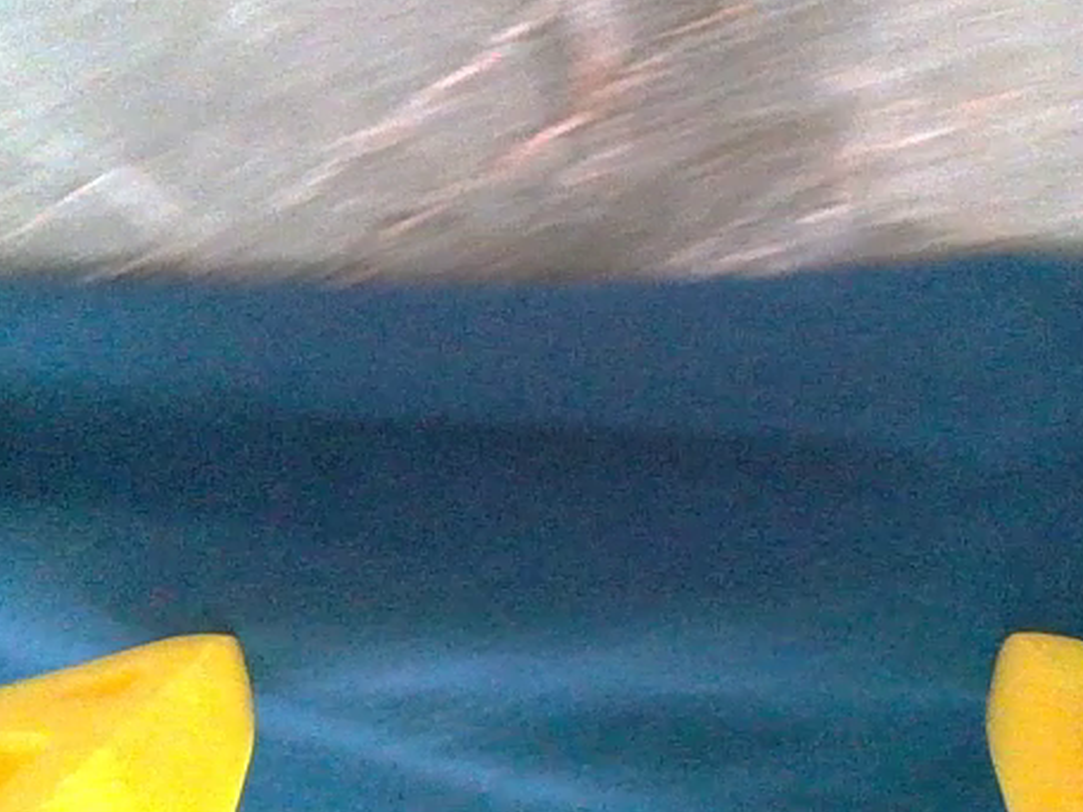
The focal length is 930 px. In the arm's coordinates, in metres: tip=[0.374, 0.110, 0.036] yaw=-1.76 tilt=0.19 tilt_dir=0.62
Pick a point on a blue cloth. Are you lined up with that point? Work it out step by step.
Blue cloth: at (623, 592)
Where the gripper would land: (636, 596)
Error right in the picture ≈ -0.001 m
Error up in the picture ≈ 0.001 m
Picture right, in the arm's axes = (cos(yaw), sin(yaw)) = (cos(-1.76), sin(-1.76)) = (-0.188, -0.982)
Picture up, in the arm's axes = (-sin(yaw), cos(yaw)) = (0.982, -0.188)
Move = error right × picture right + error up × picture up = -0.001 × (-0.188, -0.982) + 0.001 × (0.982, -0.188) = (0.001, 0.001) m
Goal = tip + move = (0.374, 0.110) + (0.001, 0.001) = (0.375, 0.111) m
Length of the move = √(0.001² + 0.001²) = 0.001 m
Lined up (within 0.02 m)? 0.001 < 0.02, so yes
